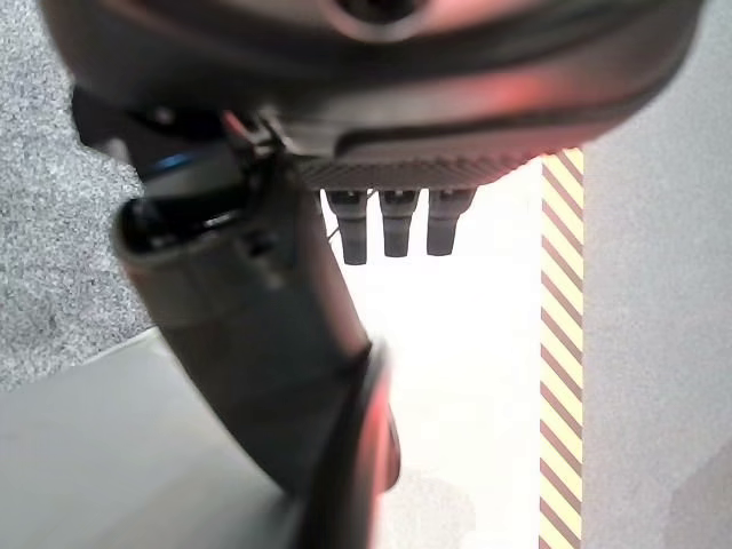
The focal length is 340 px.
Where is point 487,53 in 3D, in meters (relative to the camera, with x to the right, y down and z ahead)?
(0.015, -0.028, 0.042)

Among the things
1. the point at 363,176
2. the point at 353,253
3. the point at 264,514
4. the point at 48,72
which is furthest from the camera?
the point at 48,72

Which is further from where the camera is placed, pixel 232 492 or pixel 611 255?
pixel 611 255

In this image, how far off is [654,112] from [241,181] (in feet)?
2.97

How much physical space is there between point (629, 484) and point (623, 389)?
183 millimetres

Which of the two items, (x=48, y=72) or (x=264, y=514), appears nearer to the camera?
(x=264, y=514)

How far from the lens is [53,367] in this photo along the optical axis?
1.539ft

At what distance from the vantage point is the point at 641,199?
0.65 metres

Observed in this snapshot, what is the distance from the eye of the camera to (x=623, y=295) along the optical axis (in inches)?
25.23

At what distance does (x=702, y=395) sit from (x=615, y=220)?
1.339 feet

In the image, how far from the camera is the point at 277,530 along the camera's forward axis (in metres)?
0.11

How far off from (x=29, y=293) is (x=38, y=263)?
42 mm

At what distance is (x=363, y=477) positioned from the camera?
0.08 metres

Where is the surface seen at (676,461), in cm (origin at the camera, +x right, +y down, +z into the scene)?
(62.3, 35.4, 66.3)

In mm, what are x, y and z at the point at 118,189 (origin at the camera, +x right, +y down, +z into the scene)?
(-348, -134, 491)

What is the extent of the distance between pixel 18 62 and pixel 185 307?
683 millimetres

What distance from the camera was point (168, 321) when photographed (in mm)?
61

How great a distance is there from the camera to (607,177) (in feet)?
2.09

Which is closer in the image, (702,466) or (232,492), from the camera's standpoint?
(232,492)

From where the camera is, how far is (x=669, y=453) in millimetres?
659

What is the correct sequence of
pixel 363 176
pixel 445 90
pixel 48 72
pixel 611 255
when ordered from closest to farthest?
1. pixel 445 90
2. pixel 363 176
3. pixel 48 72
4. pixel 611 255

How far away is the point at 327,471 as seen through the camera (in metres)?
0.08

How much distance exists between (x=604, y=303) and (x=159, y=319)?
2.459ft
